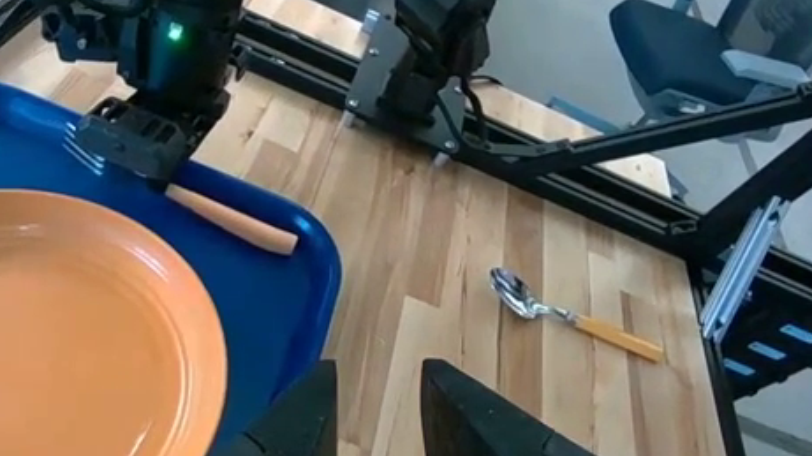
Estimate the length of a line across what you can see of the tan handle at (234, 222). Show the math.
Actual size ~ 10.9 cm
Edge pixels: (167, 195), (292, 247)
Apparent size = sqrt((292 - 167)**2 + (247 - 195)**2) = 135 px
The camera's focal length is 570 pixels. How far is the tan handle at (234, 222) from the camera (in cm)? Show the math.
Depth = focal length * actual size / apparent size = 570 * 10.9 / 135 = 46.0 cm
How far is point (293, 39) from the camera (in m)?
0.622
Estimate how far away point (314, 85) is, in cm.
59.9
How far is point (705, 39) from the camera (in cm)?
200.6
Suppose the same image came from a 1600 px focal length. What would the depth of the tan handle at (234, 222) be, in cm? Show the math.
Depth = focal length * actual size / apparent size = 1600 * 10.9 / 135 = 129.2 cm
